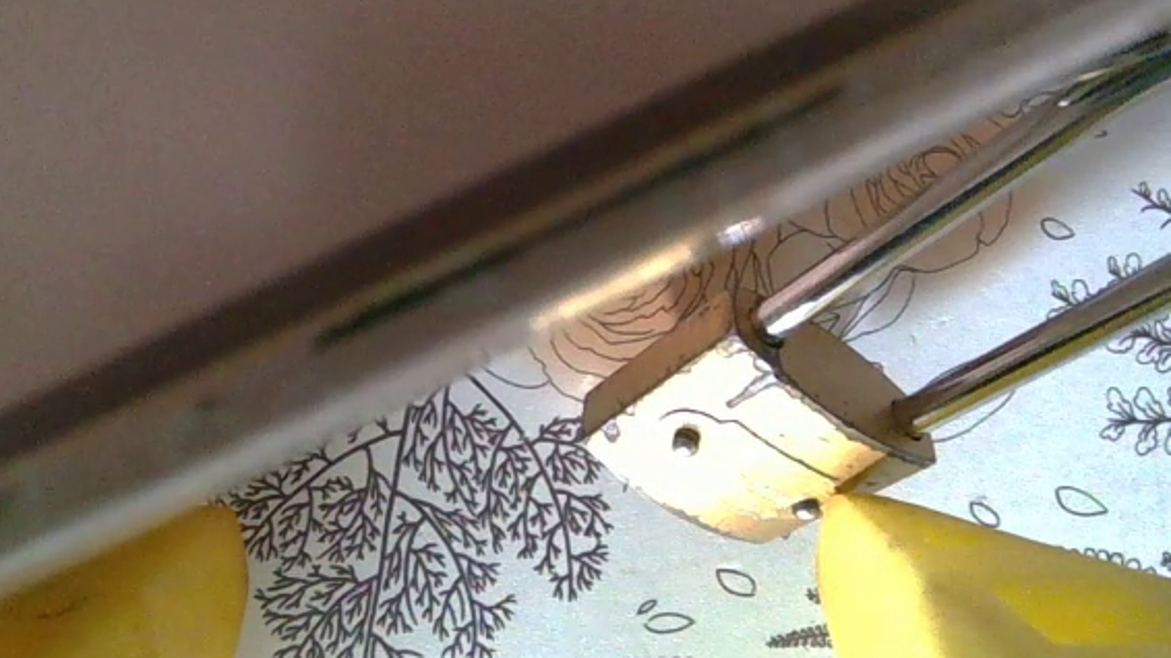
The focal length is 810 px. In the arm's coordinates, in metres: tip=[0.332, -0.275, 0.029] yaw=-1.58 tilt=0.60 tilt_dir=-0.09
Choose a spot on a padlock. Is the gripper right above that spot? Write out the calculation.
Padlock: at (749, 416)
Where the gripper would land: (525, 522)
Gap right in the picture: about 0.023 m
Gap up in the picture: about 0.014 m
Picture right, in the arm's axes = (cos(yaw), sin(yaw)) = (cos(-1.58), sin(-1.58)) = (-0.009, -1.000)
Picture up, in the arm's axes = (-sin(yaw), cos(yaw)) = (1.000, -0.009)
Move = gap right * picture right + gap up * picture up = 0.023 * (-0.009, -1.000) + 0.014 * (1.000, -0.009) = (0.014, -0.023) m
Goal = tip + move = (0.332, -0.275) + (0.014, -0.023) = (0.346, -0.298) m
Length of the move = sqrt(0.014^2 + (-0.023)^2) = 0.027 m
Lined up (within 0.02 m)? 0.027 >= 0.02, so no
